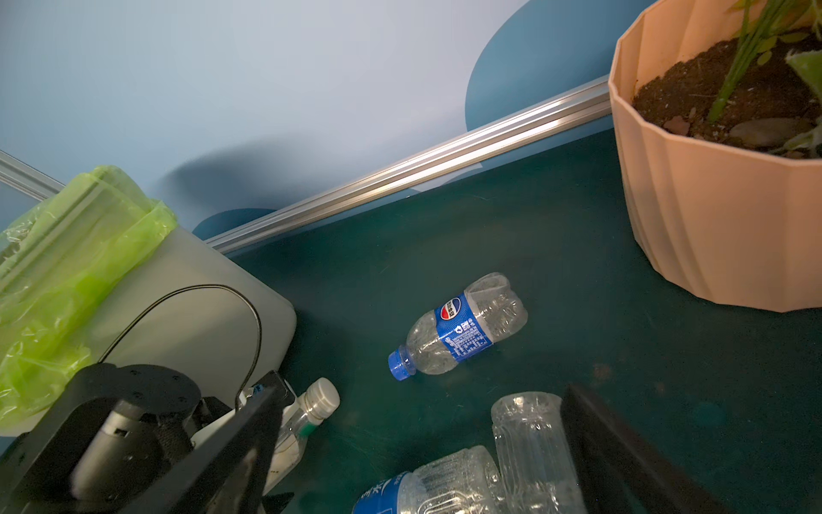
Prompt: Splitting the photo down the middle, which half would be safe to throw away if the peach flowerpot is needed, right or left?
Response: Left

Prompt: If you cut the photo in half but wanted to keep the peach flowerpot, which half would you throw away, left or right?
Response: Left

Prompt: Reading the image from its top edge downward, does the peach flowerpot come after the blue-labelled bottle at pixel [483, 316]?
Response: No

